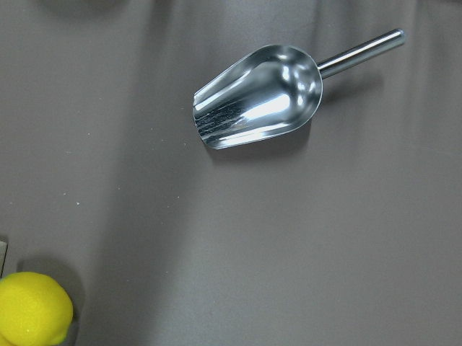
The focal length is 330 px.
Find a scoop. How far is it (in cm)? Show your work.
Position in the image: (260, 97)
Edges: (193, 117), (369, 59)
Span in pixels = √((369 - 193)² + (117 - 59)²) = 185 px
True span ≈ 20.0 cm
Depth = focal length × true span / span in pixels = 330 × 20.0 / 185 = 35.7 cm
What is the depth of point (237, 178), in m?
0.392
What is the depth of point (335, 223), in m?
0.387
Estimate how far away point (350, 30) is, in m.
0.403
